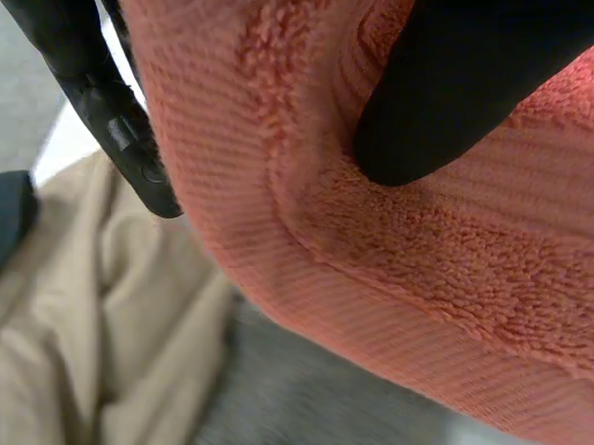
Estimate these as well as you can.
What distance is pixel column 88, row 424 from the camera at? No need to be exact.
The depth is 6 in.
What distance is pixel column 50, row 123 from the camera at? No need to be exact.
The depth is 22 in.
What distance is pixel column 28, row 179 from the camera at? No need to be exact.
The depth is 8 in.
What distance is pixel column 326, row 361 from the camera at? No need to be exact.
The depth is 7 in.
